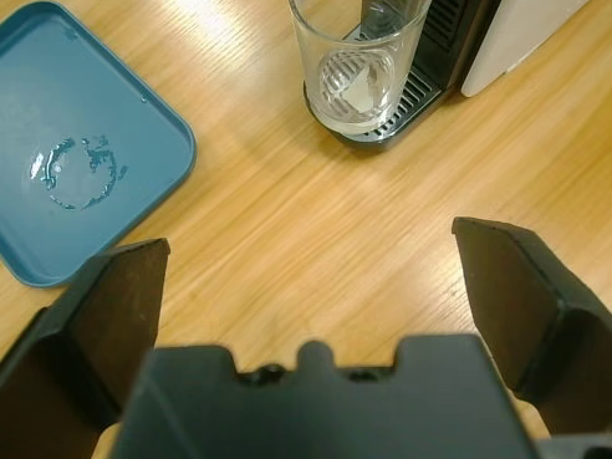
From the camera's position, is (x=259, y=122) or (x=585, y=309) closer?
(x=585, y=309)

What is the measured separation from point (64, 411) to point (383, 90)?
0.731 feet

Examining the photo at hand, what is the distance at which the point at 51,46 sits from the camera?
1.120 feet

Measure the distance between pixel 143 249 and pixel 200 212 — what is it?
0.185 metres

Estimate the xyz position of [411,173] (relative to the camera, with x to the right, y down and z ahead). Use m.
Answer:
(0.078, -0.041, 0.281)

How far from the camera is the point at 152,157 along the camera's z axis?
0.299 metres

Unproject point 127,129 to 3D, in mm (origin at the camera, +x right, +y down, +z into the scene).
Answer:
(-144, -80, 309)

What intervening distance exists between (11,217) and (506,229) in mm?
348

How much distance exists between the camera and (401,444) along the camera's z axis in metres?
0.042

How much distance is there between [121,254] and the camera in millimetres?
94

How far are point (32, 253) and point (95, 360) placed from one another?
0.867ft

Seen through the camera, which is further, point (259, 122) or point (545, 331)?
point (259, 122)

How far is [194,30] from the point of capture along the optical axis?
13.27 inches

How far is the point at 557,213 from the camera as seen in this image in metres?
0.263

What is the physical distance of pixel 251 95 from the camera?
0.312 metres

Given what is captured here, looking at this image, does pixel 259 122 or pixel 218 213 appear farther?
pixel 259 122

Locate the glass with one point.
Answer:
[361, 36]

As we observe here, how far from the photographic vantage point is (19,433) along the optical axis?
60 millimetres
